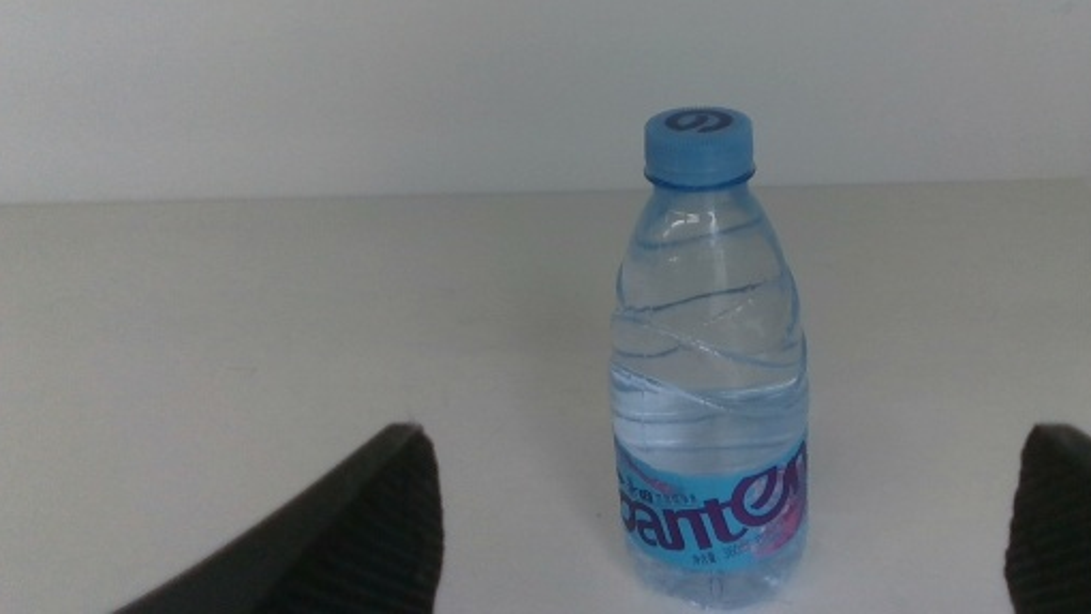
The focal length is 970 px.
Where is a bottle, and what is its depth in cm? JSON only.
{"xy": [709, 345], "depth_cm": 27.2}
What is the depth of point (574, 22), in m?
0.597
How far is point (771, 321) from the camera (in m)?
0.277
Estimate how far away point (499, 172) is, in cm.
64.7
